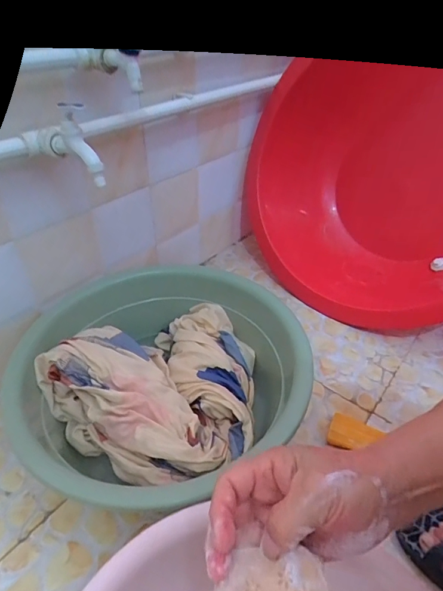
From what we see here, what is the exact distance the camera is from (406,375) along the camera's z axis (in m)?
0.749

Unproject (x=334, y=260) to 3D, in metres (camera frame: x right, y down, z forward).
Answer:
(0.319, -0.098, 1.053)

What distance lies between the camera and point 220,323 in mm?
703

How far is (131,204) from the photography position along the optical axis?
2.465 feet

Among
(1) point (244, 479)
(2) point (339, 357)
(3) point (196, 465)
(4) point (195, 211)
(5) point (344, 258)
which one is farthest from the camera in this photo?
(5) point (344, 258)

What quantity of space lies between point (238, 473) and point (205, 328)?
0.439 metres

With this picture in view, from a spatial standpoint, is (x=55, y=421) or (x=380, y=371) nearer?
(x=55, y=421)

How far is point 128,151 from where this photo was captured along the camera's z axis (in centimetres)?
65.4

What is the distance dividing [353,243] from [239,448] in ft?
2.110

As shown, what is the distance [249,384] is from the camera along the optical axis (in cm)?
64.0

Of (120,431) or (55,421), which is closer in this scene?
(120,431)

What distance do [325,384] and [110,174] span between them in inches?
22.49

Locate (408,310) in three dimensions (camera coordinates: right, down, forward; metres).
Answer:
(0.379, 0.030, 0.756)

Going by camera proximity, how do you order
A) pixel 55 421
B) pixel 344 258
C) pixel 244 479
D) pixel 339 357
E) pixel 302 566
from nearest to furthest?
pixel 302 566
pixel 244 479
pixel 55 421
pixel 339 357
pixel 344 258

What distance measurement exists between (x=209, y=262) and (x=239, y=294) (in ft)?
0.976

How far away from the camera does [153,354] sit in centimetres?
63.4

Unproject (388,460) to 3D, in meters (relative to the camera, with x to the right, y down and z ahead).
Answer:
(0.120, 0.118, 0.268)

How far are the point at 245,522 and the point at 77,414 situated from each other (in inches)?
15.17

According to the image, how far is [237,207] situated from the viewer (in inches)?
36.91

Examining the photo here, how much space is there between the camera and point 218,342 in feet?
2.181

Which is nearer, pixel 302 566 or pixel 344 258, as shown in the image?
pixel 302 566

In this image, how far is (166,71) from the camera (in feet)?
1.977

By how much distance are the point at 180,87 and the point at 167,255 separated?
0.341 metres
